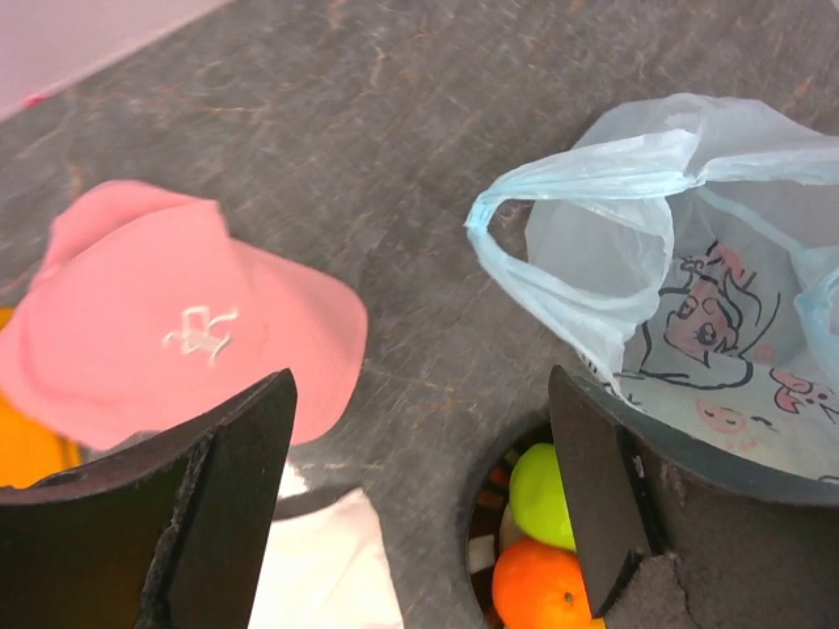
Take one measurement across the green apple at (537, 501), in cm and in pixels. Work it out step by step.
Actual span ~ 6.8 cm
Edge pixels: (527, 450), (546, 543)
Span in pixels = sqrt((546 - 527)**2 + (543 - 450)**2) = 95 px
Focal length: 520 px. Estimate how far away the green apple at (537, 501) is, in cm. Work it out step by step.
Distance from the camera = focal length * actual span / span in pixels = 520 * 6.8 / 95 = 37.2 cm
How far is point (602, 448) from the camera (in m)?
0.10
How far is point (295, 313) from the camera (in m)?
0.39
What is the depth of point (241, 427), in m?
0.10
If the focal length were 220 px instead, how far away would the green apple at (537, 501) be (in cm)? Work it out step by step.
Distance from the camera = focal length * actual span / span in pixels = 220 * 6.8 / 95 = 15.7 cm
